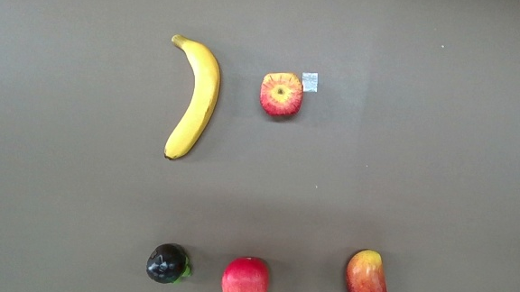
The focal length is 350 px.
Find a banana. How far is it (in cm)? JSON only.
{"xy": [185, 134], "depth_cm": 54.0}
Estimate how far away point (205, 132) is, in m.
0.57
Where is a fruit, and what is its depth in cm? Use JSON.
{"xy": [364, 274], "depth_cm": 55.5}
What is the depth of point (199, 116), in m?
0.53
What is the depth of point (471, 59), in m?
0.55
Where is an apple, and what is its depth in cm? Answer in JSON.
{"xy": [282, 87], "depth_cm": 49.9}
